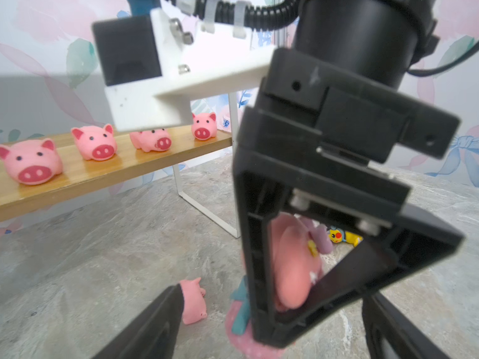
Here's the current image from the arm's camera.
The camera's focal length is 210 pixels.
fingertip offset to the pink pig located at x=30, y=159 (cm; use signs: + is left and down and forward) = [19, -2, 9]
